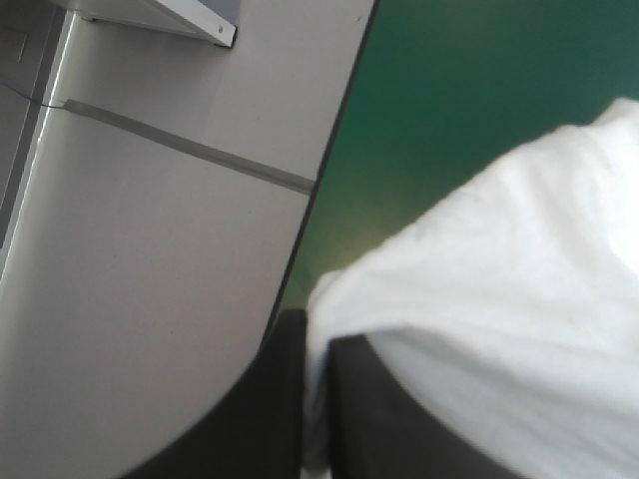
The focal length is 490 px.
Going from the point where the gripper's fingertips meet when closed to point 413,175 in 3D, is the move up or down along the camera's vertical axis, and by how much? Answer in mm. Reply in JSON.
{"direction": "up", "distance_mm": 47}

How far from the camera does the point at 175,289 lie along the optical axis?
425 mm

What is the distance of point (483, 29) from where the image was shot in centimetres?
19.0

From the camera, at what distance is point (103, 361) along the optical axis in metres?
0.453

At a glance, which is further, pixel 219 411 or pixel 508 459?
pixel 508 459

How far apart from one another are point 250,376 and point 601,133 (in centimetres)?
14.3

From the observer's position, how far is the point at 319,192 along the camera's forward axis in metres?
0.212

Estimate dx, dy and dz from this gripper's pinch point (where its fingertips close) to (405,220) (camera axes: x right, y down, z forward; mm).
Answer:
(34, -30, 73)

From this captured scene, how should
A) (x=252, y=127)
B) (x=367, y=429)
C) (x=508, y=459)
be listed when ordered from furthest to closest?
(x=252, y=127) → (x=508, y=459) → (x=367, y=429)

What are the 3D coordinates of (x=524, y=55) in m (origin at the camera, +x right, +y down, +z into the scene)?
(0.077, -0.059, 0.183)

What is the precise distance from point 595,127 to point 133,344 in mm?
400

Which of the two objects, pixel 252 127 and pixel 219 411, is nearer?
pixel 219 411

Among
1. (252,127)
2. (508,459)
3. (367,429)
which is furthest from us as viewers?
(252,127)

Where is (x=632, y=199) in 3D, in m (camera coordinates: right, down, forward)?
(0.099, -0.005, 0.156)

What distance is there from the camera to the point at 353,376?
8.6 centimetres

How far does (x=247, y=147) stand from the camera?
416 millimetres

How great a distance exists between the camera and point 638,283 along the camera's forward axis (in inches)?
5.94

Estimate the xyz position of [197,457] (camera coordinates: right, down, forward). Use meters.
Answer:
(-0.015, 0.030, 0.062)

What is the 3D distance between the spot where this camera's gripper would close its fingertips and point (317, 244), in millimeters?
92

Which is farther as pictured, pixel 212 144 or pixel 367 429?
pixel 212 144

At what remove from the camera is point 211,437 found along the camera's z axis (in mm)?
68

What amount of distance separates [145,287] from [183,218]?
2.85 inches

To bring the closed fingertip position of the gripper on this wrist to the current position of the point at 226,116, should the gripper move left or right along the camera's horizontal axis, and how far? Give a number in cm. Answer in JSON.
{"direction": "left", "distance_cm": 7.9}

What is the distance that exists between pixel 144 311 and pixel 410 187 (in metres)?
0.322

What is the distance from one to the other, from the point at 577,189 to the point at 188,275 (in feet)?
1.082

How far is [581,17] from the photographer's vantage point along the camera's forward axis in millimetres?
175

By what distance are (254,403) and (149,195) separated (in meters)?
0.400
